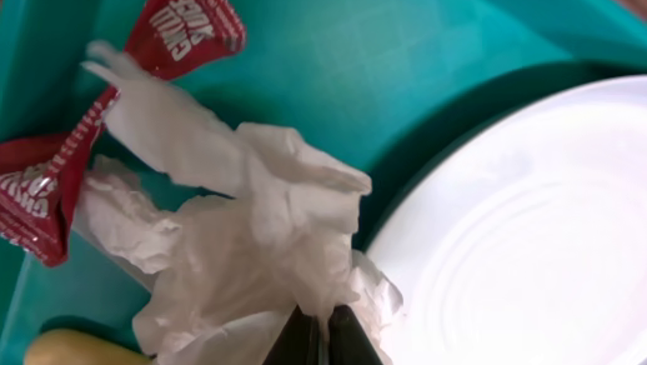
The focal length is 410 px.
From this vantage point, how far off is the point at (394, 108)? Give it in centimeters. Its depth is about 13.2 cm.
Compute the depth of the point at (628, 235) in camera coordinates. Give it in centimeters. About 16.6 cm.
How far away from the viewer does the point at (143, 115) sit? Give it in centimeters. The camera is 9.8 cm from the point at (143, 115).
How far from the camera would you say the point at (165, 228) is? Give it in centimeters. About 11.3 cm.
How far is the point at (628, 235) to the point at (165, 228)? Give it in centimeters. That's roughly 17.8 cm.
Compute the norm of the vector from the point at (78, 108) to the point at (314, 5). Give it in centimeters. Around 7.4 cm.
